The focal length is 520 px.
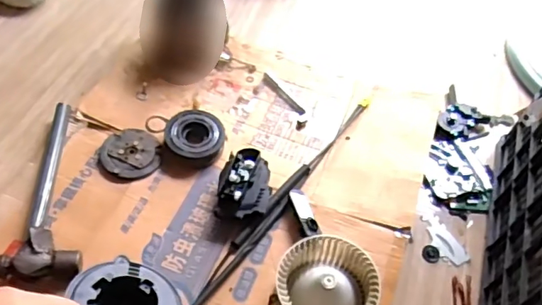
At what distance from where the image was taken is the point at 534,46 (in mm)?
1218

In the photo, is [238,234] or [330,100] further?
[330,100]

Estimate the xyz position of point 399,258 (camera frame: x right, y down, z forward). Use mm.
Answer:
(205, 168, 819)

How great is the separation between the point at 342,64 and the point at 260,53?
0.181m

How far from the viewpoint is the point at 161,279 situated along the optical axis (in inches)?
28.90

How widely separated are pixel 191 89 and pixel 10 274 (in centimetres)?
47.2

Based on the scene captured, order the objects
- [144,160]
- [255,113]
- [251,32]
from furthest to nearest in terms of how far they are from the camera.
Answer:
[251,32]
[255,113]
[144,160]

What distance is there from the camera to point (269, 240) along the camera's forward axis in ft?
2.729

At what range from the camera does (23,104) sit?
3.217ft

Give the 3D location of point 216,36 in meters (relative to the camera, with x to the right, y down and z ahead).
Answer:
(-0.114, -0.243, 1.080)

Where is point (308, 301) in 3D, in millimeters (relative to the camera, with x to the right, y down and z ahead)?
(53, 207, 714)

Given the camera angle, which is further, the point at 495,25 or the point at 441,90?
the point at 495,25

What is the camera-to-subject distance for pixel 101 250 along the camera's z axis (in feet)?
2.599

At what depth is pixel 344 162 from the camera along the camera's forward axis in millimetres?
947

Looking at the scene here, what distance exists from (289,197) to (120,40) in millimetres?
534

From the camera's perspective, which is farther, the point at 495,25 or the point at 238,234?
the point at 495,25

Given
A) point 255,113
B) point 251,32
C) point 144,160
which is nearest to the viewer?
point 144,160

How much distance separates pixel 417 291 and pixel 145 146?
522mm

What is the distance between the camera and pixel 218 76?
42.06 inches

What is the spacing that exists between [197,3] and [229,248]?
0.501 m

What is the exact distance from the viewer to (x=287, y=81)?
1.066 metres

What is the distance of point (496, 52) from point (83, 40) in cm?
93.7

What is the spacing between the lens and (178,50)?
1.045m
